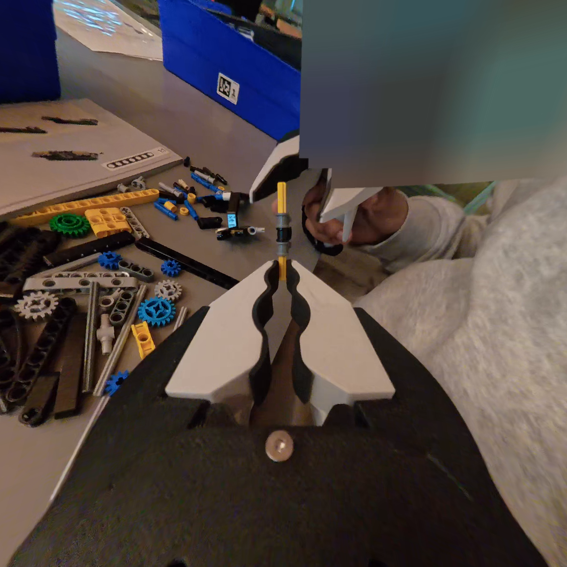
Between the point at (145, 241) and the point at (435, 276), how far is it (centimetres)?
24.5
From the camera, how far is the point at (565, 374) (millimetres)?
117
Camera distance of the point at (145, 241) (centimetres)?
18.2
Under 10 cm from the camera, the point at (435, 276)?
No.
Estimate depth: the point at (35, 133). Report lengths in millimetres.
207
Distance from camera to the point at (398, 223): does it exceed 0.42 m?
No.
